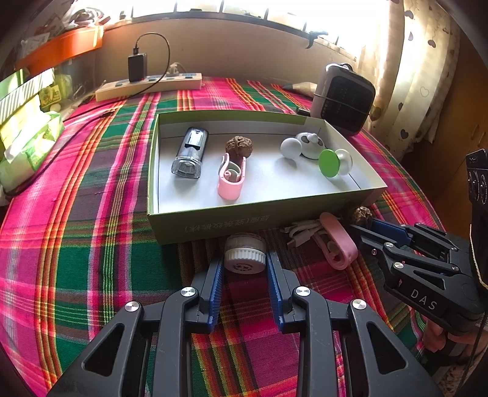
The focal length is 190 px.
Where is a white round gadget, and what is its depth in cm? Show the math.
Position in the image: (244, 251)
Opposite edges: (224, 252), (265, 253)
Size in pixels = √((265 - 224)² + (253 - 252)²) = 41 px
Real size ≈ 2.5 cm
Distance = focal length · real size / size in pixels = 190 · 2.5 / 41 = 11.6 cm
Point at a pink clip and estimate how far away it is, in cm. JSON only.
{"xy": [339, 251], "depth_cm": 13.4}
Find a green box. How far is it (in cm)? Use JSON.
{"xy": [282, 192], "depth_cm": 18.0}
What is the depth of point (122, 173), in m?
0.16
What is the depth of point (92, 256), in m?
0.10
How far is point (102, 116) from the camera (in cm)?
22.8
